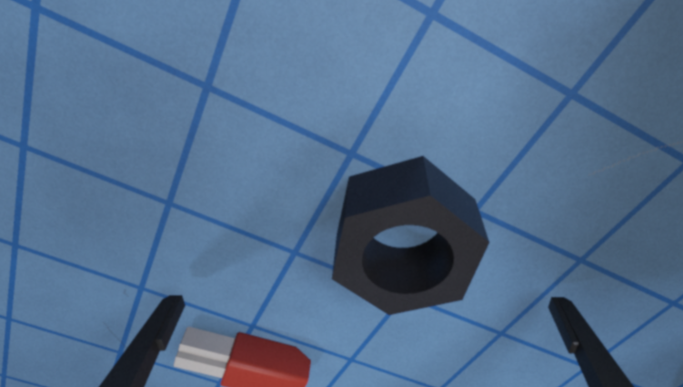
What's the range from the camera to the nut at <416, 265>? The z-distance from the camera to the nut at <416, 265> is 0.113 meters.
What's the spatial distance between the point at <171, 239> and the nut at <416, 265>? A string stretched from the point at <171, 239> to the nut at <416, 265> would measure 0.067 meters.
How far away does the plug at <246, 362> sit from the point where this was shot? The distance from the camera to the plug at <246, 362> is 0.135 meters.
